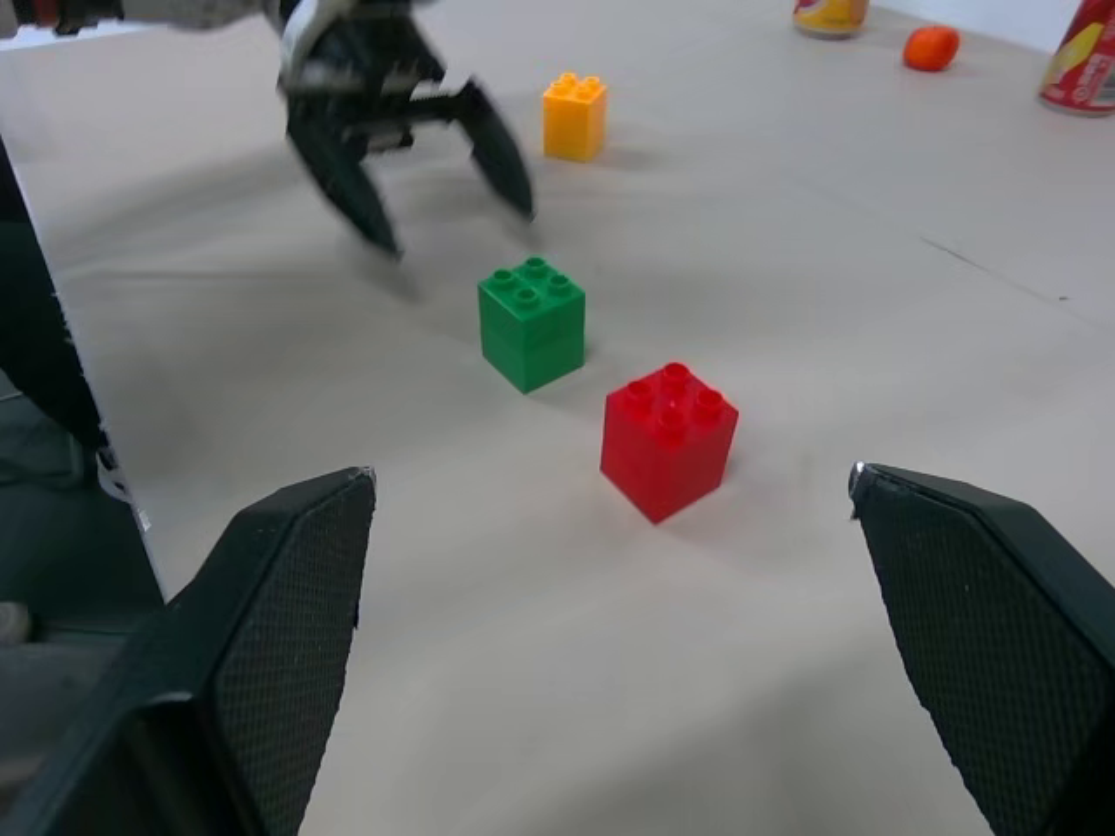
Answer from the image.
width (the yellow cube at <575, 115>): 0.037 meters.
